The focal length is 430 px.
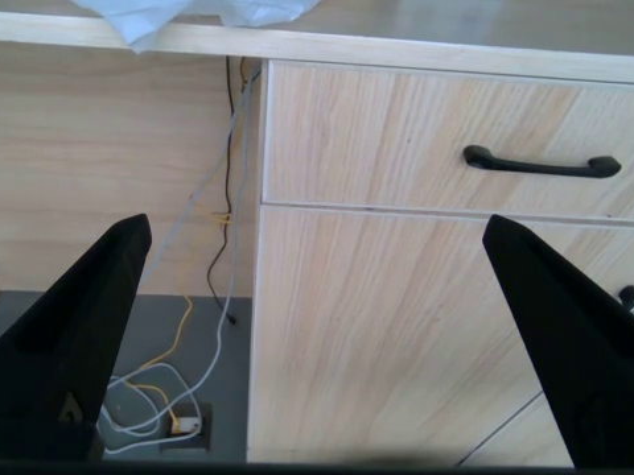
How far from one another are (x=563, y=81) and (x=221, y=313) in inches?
41.98

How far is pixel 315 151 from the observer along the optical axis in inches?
13.50

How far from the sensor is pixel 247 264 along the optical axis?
1.195 m

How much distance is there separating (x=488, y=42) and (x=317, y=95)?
11.3 centimetres

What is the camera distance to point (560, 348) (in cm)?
10.0

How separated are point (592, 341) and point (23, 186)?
45.32 inches

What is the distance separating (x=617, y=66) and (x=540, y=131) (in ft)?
0.189

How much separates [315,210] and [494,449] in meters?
0.720

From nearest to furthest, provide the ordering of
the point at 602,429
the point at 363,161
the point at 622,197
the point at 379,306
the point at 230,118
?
1. the point at 602,429
2. the point at 363,161
3. the point at 622,197
4. the point at 379,306
5. the point at 230,118

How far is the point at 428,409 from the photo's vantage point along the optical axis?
712 mm

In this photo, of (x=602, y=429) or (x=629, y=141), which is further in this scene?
(x=629, y=141)

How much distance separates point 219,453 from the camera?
3.336ft

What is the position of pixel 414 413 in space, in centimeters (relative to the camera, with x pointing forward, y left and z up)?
(72.3, -15.7, -28.7)

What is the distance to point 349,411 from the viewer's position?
709 millimetres

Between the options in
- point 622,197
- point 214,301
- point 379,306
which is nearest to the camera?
point 622,197

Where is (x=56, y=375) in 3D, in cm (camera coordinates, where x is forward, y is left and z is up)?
(7.5, 4.6, -2.4)

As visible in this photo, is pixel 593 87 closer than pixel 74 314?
No

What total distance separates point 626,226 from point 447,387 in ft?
1.109

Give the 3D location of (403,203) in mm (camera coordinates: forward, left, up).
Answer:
(388, -74, 28)

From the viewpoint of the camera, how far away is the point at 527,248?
11.7cm

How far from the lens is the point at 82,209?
3.378 ft

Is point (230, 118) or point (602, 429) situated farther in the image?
point (230, 118)

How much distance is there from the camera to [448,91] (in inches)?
12.39
